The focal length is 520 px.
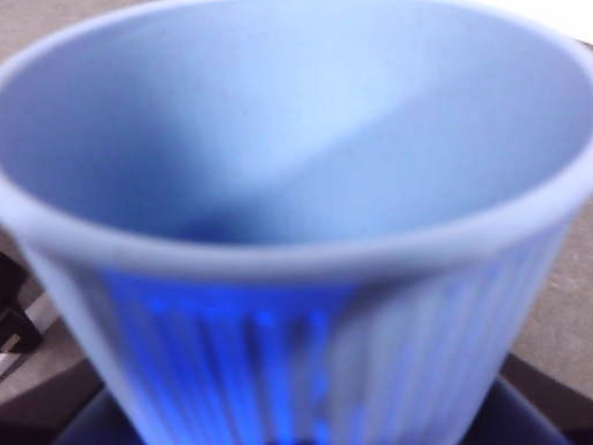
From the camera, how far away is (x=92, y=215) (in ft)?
0.294

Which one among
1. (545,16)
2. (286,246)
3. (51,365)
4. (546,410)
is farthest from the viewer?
(545,16)

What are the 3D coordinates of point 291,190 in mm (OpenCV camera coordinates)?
(-1, -7, 117)

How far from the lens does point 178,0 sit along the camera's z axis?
0.093m

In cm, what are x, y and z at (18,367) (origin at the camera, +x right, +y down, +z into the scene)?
(-17.9, 9.4, 33.8)

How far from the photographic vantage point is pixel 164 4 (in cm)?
9.2

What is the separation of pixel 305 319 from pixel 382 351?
10 mm

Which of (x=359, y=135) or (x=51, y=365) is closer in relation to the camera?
(x=359, y=135)

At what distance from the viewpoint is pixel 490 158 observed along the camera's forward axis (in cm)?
8.8

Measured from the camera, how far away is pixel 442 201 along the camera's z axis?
0.330 ft

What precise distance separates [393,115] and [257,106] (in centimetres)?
2.8

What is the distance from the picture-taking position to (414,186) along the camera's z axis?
0.346ft

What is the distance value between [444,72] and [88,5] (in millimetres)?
614

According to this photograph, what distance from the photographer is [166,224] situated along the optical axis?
0.109 metres

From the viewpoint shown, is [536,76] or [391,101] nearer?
[536,76]

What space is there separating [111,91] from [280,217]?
0.047 metres

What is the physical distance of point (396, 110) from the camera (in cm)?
10.1

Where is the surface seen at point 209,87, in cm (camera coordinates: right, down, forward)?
(-1.7, -2.6, 10.1)

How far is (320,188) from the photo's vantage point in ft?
0.382

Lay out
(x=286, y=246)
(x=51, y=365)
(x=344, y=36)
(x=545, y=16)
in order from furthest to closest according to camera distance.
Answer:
(x=545, y=16) → (x=51, y=365) → (x=286, y=246) → (x=344, y=36)

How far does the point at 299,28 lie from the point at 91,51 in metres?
0.037

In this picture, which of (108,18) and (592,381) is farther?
(592,381)

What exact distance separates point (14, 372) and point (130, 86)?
31.1 centimetres
